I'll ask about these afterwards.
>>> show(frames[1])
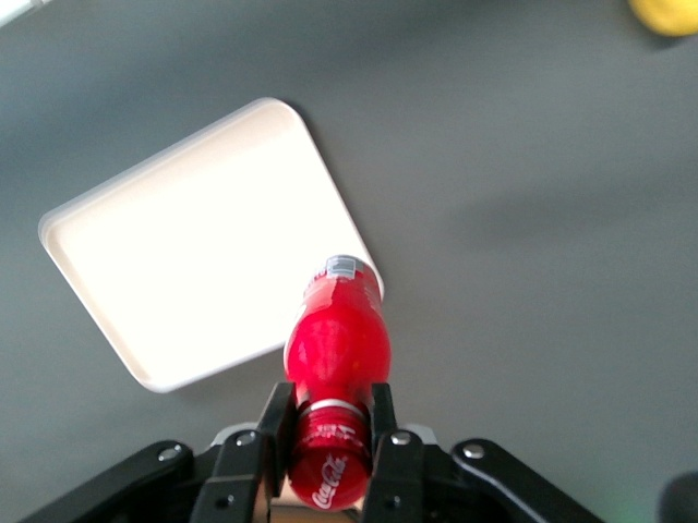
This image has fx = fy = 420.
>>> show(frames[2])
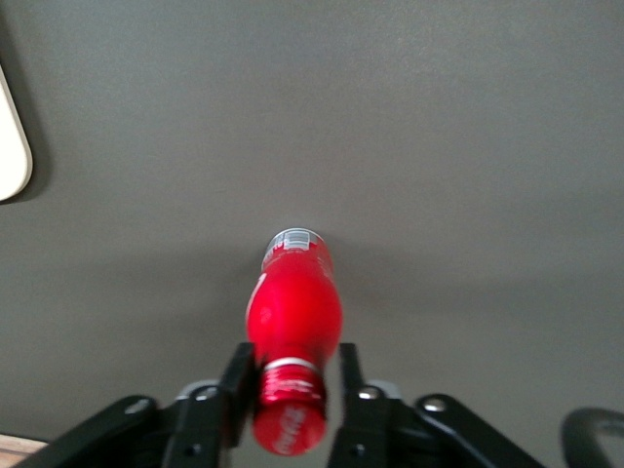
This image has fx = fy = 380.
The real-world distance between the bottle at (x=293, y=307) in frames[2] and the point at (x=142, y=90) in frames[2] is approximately 21.3 centimeters.
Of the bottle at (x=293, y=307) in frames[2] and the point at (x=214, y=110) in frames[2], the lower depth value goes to the bottle at (x=293, y=307) in frames[2].
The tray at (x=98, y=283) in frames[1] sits 54.5 centimeters from the camera.
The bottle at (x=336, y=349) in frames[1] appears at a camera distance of 16.0 centimeters.
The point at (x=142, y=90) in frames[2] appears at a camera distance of 27.3 centimeters.
